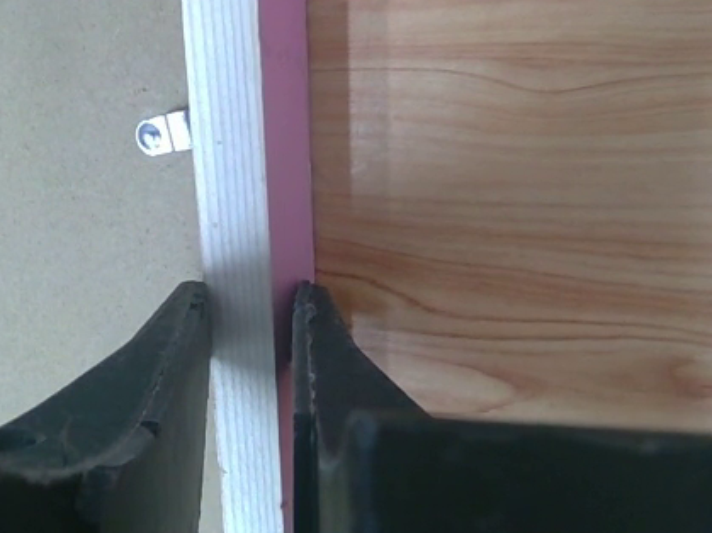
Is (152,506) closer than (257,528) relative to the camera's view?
Yes

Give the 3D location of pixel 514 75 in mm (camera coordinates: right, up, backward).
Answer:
(27, 33, -128)

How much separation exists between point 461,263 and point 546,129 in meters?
0.03

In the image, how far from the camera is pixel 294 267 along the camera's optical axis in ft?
0.47

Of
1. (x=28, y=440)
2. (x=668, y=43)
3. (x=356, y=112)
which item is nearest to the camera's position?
(x=28, y=440)

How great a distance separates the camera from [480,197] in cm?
13.8

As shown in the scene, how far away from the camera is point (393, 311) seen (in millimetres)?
152

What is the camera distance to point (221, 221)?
0.14 m

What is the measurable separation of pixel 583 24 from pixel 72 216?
0.12 metres

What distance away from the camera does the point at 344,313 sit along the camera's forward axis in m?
0.16

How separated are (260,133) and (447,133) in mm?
34

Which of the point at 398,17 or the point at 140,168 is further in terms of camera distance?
the point at 140,168

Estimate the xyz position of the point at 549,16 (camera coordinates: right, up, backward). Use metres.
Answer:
(0.032, 0.042, -0.123)

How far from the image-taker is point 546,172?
5.20 inches

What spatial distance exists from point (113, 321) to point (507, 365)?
92 mm

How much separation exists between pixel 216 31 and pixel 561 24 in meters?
0.06

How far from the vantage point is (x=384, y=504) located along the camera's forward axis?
33 millimetres

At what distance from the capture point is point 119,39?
14.7cm

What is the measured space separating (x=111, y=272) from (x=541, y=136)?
3.96 inches

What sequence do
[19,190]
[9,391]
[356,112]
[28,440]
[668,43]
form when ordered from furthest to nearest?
1. [9,391]
2. [19,190]
3. [356,112]
4. [668,43]
5. [28,440]

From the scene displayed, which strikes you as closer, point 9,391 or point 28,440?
point 28,440

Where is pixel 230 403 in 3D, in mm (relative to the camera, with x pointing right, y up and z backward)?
(-26, -28, -149)

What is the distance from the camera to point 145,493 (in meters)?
0.07
